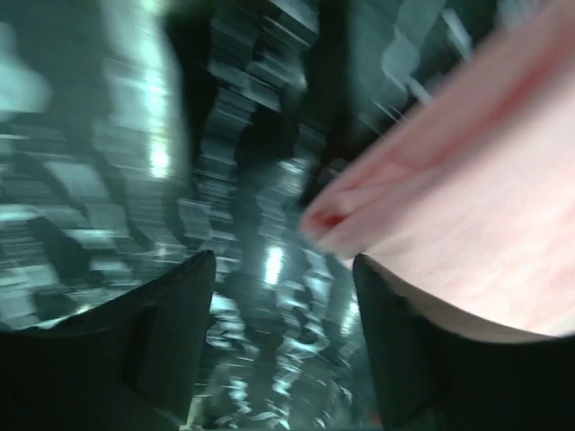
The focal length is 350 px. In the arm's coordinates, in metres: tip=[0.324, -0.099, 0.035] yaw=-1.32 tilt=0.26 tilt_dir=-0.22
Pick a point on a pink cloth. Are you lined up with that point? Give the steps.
Pink cloth: at (458, 201)
Where the gripper would land: (278, 227)
Gap right in the image ~ 0.074 m
Gap up in the image ~ 0.024 m
Image right, in the arm's axes = (cos(yaw), sin(yaw)) = (cos(-1.32), sin(-1.32)) = (0.248, -0.969)
Image up, in the arm's axes = (-sin(yaw), cos(yaw)) = (0.969, 0.248)
Move = gap right * image right + gap up * image up = 0.074 * (0.248, -0.969) + 0.024 * (0.969, 0.248) = (0.042, -0.066) m
New position = tip + move = (0.324, -0.099) + (0.042, -0.066) = (0.366, -0.165) m
Distance to move = sqrt(0.042**2 + (-0.066)**2) = 0.078 m
Lined up (within 0.02 m)? 0.078 >= 0.02, so no
